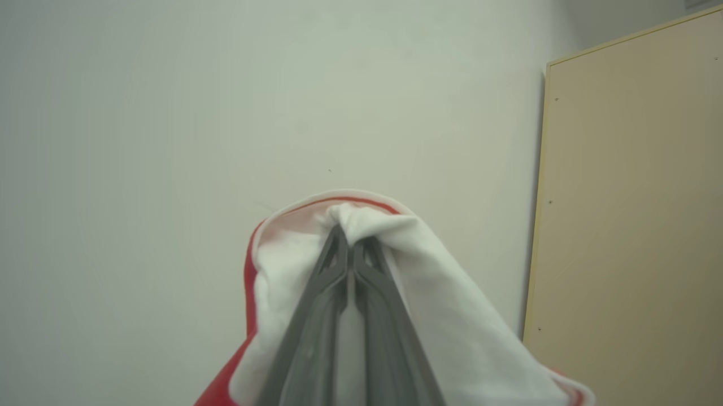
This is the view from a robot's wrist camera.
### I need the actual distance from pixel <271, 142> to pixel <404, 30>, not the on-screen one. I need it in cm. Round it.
~34 centimetres

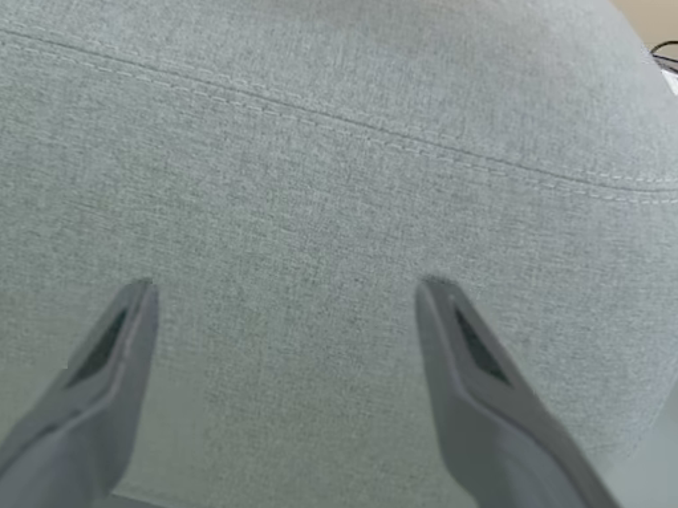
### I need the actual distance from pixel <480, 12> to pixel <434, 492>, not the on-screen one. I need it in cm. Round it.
~20 centimetres

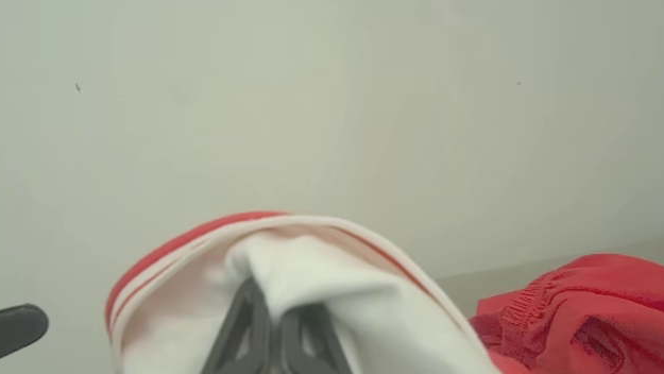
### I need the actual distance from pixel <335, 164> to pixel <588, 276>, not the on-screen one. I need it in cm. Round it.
~37 centimetres

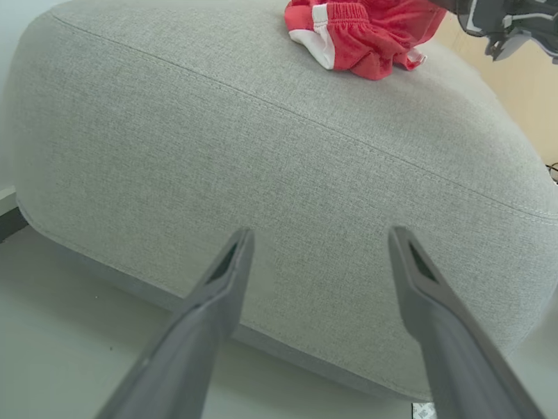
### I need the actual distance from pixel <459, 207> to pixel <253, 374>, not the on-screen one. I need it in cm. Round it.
~30 centimetres

